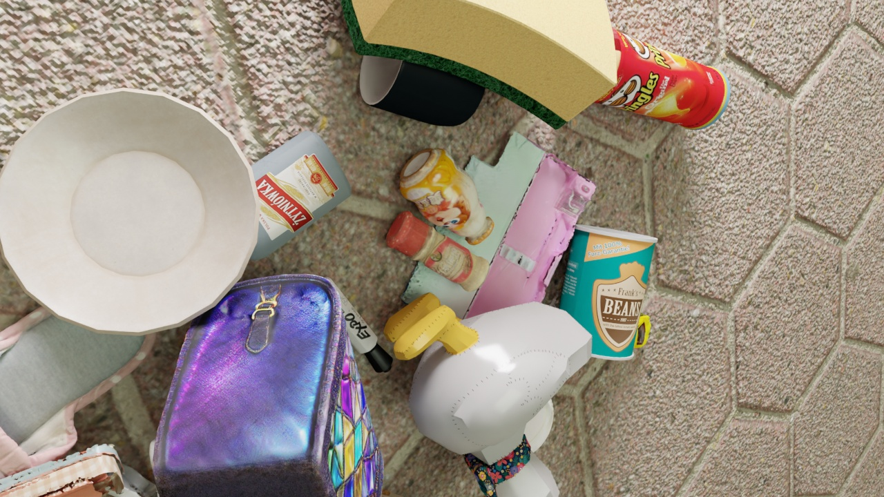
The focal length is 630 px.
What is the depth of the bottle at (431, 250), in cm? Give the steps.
Edges: (391, 225), (485, 278)
Physical size parallel to the image plane ≈ 11.2 cm
Size in the image = √((485 − 391)² + (278 − 225)²) = 108 px
Distance from the camera = focal length × physical size ÷ size in the image = 630 × 11.2 ÷ 108 = 65.3 cm
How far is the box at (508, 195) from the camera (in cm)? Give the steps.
Edges: (542, 150), (459, 317)
Physical size parallel to the image plane ≈ 21.0 cm
Size in the image = √((542 − 459)² + (317 − 150)²) = 186 px
Distance from the camera = focal length × physical size ÷ size in the image = 630 × 21.0 ÷ 186 = 71.1 cm
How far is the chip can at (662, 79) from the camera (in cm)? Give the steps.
Edges: (617, 69), (728, 100)
Physical size parallel to the image plane ≈ 13.6 cm
Size in the image = √((728 − 617)² + (100 − 69)²) = 115 px
Distance from the camera = focal length × physical size ÷ size in the image = 630 × 13.6 ÷ 115 = 74.5 cm
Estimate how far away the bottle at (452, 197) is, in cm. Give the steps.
Edges: (410, 158), (485, 239)
Physical size parallel to the image plane ≈ 11.3 cm
Size in the image = √((485 − 410)² + (239 − 158)²) = 110 px
Distance from the camera = focal length × physical size ÷ size in the image = 630 × 11.3 ÷ 110 = 64.7 cm
